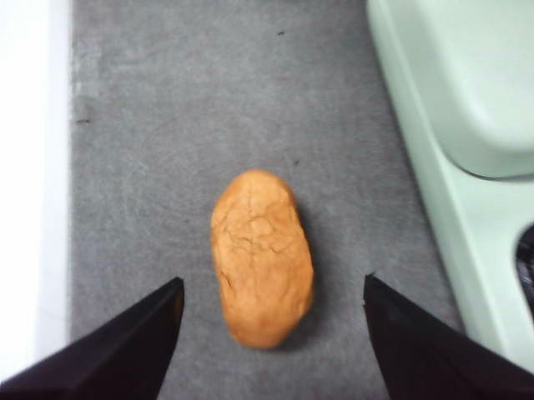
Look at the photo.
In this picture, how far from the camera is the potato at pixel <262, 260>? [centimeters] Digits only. 18.3
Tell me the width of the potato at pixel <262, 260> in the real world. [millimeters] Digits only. 48
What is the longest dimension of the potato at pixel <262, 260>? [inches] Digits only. 3.5
